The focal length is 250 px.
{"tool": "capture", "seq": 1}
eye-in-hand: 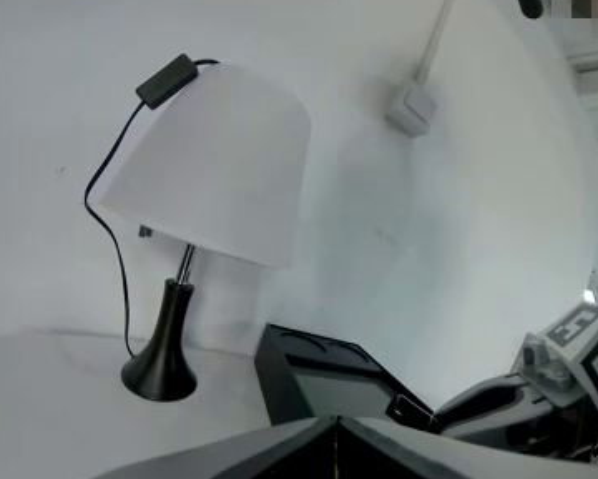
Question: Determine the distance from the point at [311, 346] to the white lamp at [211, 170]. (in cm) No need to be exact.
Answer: 32 centimetres.

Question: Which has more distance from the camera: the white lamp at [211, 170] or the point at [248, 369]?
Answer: The point at [248, 369].

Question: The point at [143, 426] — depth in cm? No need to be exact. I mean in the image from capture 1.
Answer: 20 centimetres.

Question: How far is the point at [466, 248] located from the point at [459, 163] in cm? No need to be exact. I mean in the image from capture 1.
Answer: 23 centimetres.

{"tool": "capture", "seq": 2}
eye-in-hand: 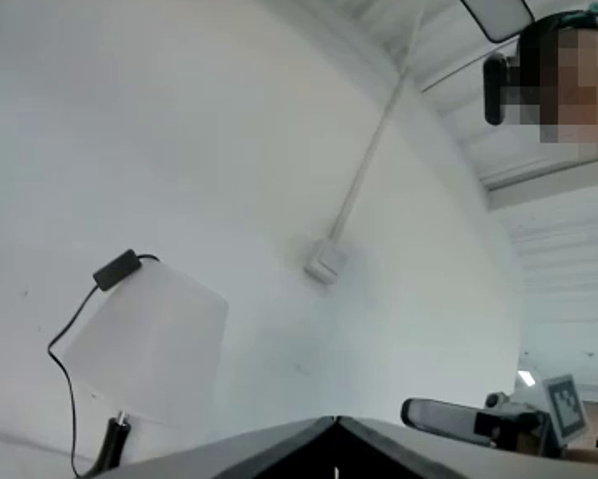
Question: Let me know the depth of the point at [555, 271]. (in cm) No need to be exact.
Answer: 165 centimetres.

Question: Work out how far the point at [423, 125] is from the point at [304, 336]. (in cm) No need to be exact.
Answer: 119 centimetres.

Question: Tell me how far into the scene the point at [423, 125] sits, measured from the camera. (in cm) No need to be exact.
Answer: 117 centimetres.

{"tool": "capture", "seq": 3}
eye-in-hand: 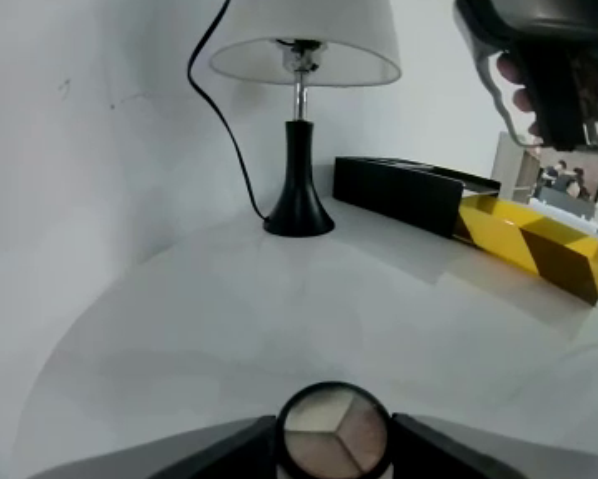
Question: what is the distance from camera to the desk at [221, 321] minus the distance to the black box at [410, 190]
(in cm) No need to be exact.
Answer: -18 centimetres.

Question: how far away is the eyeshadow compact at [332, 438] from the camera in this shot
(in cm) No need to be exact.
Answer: 7 centimetres.

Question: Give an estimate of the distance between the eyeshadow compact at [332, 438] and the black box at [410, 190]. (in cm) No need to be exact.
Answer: 36 centimetres.

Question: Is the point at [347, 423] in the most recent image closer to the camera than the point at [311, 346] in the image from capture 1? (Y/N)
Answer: Y.

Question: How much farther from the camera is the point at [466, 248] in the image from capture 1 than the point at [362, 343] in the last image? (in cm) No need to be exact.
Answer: 45 centimetres.

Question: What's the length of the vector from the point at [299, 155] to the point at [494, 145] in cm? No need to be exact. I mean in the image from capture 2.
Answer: 139 centimetres.

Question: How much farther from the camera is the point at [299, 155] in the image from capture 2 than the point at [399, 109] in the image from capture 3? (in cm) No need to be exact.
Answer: 14 centimetres.

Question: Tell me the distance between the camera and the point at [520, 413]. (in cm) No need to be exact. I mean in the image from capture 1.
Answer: 12 centimetres.

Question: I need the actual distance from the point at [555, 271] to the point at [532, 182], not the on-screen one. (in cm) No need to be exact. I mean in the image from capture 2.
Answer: 118 centimetres.

